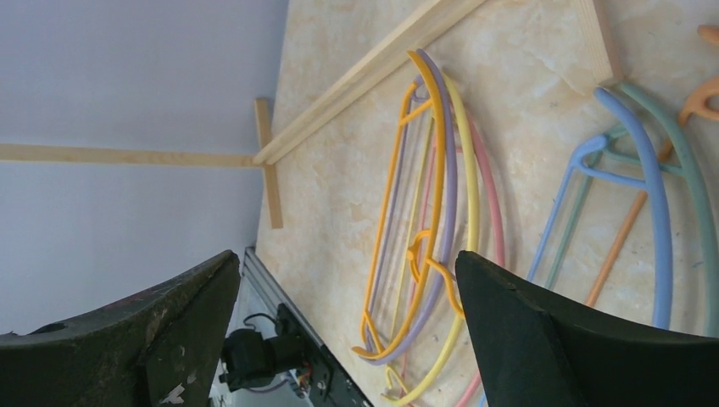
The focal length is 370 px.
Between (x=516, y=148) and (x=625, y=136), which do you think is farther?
(x=516, y=148)

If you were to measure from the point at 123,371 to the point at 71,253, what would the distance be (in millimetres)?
769

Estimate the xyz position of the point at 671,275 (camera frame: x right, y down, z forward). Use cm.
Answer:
(19.6, 4.3, 22.8)

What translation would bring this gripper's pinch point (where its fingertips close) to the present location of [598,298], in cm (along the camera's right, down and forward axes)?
(19.1, 5.2, 13.6)

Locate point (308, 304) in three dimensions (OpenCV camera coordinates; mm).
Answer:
(-92, 175, 652)

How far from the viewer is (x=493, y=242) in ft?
1.176

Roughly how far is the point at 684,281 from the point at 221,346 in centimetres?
29.0

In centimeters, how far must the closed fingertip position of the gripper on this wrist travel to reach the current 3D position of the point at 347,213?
40.1

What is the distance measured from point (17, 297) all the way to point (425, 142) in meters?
0.757

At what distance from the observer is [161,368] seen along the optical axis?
8.7cm

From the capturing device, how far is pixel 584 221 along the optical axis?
0.291 m

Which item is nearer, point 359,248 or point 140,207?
point 359,248

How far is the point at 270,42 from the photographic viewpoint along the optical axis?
2.400 feet

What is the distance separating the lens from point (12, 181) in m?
0.583

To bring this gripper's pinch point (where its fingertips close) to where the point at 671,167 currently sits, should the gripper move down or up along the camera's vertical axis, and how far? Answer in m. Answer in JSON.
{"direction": "up", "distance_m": 0.046}

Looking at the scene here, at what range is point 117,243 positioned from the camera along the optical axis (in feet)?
2.322

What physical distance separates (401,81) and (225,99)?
0.425 meters

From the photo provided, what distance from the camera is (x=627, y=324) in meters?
0.076

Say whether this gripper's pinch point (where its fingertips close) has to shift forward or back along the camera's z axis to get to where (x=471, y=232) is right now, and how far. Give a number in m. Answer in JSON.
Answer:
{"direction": "forward", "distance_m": 0.190}

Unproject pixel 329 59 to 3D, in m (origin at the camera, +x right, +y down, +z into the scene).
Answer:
(-0.048, -0.230, 0.574)

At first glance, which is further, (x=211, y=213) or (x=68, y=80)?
(x=211, y=213)

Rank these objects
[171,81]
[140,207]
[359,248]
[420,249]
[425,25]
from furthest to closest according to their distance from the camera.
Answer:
[140,207] > [171,81] > [359,248] > [420,249] > [425,25]

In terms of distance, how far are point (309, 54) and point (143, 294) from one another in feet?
1.951

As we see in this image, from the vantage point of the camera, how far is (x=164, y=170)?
0.708 m

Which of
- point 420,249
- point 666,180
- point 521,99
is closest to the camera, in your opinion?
point 666,180

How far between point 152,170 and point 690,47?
2.512ft

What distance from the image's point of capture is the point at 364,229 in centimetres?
51.8
